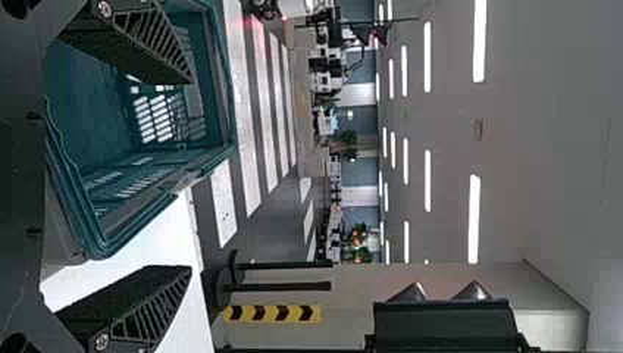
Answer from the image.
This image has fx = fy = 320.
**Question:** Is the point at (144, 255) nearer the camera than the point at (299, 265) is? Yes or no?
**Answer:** Yes.

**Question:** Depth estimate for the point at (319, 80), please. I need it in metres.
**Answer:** 8.91 m.

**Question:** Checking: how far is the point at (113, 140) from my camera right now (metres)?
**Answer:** 0.44 m.

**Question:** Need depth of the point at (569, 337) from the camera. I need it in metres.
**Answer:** 2.29 m.

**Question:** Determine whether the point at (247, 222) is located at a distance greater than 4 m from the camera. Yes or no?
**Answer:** No.

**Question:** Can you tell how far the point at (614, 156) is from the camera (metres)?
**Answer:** 1.97 m.

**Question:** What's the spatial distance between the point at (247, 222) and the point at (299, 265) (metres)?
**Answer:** 0.77 m.

